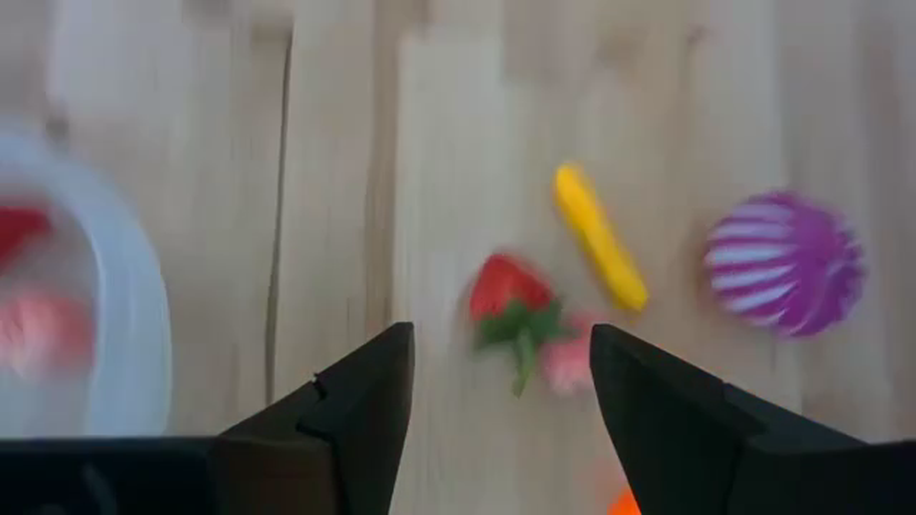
Along the gripper's pointing direction, the purple striped ball lies ahead of the fingertips by 5.9 cm.
Along its own axes, the gripper should go toward the purple striped ball by 10.4 cm to the right and 0.2 cm up.
